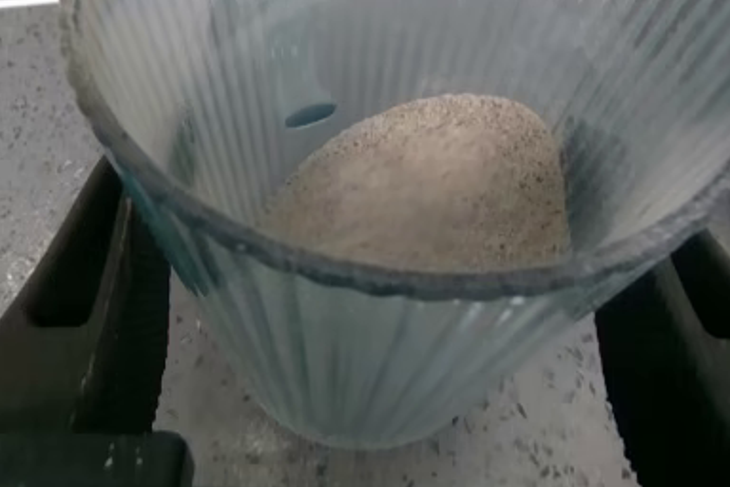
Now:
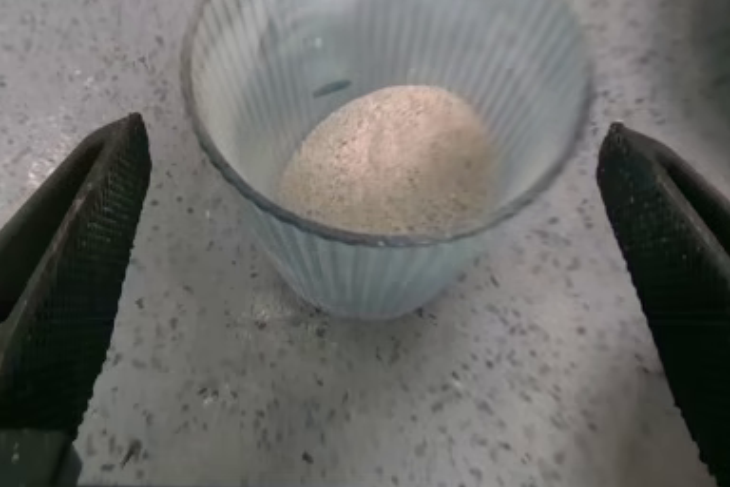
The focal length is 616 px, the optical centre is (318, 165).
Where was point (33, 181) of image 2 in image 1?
[10, 282]
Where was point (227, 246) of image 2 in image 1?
[218, 362]
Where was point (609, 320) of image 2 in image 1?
hidden
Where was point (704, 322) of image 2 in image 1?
on the gripper
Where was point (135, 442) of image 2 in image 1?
out of view
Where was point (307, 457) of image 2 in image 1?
out of view
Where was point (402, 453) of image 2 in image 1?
out of view
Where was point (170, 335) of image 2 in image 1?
hidden
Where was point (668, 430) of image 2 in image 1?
out of view
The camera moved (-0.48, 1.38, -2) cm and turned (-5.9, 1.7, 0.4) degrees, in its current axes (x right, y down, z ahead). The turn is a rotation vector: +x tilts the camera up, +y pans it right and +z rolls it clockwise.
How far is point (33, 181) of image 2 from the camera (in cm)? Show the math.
Same point in image 1: (10, 282)
Lens distortion: small
Corrected for the turn = (10, 282) rotated by (5.9, -1.7, -0.4) degrees = (-8, 221)
Shift in x = -8 - 33 = -41 px
Pixels from centre = -8 - 318 = -326 px
Depth = (focal length * move right - pixels from centre * move ahead) / shift = (616 * (-0.48) - (-326) * (-2)) / (-41) = (-295.68 - 652) / (-41) = -947.68 / (-41) = 23.1 cm
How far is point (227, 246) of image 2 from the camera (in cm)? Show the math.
Same point in image 1: (218, 362)
Lens distortion: small
Corrected for the turn = (218, 362) rotated by (5.9, -1.7, -0.4) degrees = (203, 296)
Shift in y = 296 - 246 = 50 px
Pixels from centre = 296 - 165 = 131 px
Depth = (focal length * move down - pixels from centre * move ahead) / shift = (616 * 1.38 - 131 * (-2)) / 50 = (850.08 - (-262)) / 50 = 1112.08 / 50 = 22.2 cm
